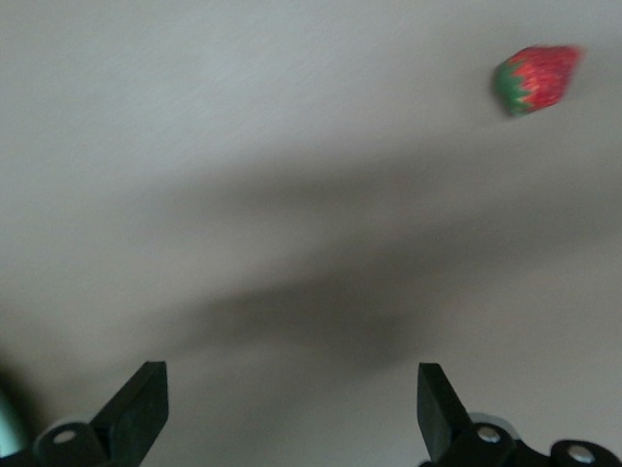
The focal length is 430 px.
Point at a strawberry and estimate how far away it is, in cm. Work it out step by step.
Pixel: (531, 80)
Edges: (495, 91), (576, 64)
Apparent span = √((576 - 495)² + (91 - 64)²) = 85 px
Real span ≈ 4.2 cm
Distance from the camera = focal length × real span / apparent span = 430 × 4.2 / 85 = 21.2 cm
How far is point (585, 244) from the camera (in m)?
0.244
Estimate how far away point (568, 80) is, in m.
0.218
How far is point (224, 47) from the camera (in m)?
0.206
